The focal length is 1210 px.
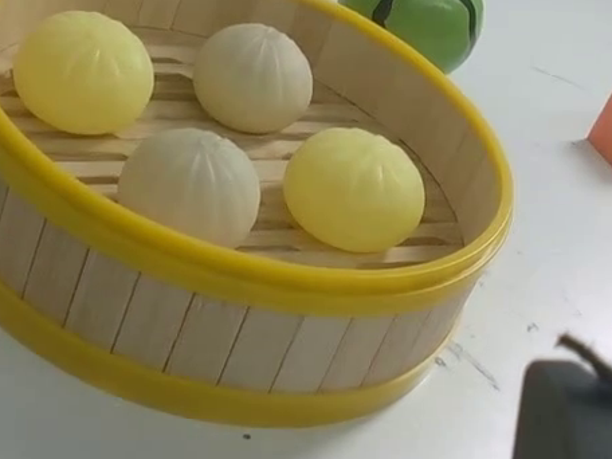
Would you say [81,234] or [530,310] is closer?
[81,234]

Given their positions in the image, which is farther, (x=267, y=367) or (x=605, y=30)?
(x=605, y=30)

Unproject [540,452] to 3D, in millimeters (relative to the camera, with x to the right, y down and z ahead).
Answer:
(20, 19, 110)

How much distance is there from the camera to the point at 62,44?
0.45m

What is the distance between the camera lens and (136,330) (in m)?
0.39

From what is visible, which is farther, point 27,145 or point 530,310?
point 530,310

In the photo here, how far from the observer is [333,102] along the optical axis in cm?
54.3

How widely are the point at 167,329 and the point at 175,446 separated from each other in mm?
39

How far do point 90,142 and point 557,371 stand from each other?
1.179 ft

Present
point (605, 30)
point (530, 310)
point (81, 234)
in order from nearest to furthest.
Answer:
point (81, 234), point (530, 310), point (605, 30)

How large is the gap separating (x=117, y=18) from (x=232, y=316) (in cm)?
19.7

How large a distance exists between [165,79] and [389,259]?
127 mm

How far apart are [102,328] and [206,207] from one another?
0.177ft

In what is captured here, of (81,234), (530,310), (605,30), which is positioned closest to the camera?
(81,234)

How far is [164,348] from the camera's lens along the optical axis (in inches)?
15.44

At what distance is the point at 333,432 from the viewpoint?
1.401 ft

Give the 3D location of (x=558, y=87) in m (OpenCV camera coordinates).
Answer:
(0.148, -0.084, 0.724)

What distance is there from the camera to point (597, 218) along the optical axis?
0.61m

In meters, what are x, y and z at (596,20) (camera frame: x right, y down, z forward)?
(0.196, -0.142, 0.838)

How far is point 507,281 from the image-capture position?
0.54 metres

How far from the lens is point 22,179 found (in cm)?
38.1

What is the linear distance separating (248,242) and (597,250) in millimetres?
218

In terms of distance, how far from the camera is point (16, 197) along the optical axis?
38.5 centimetres
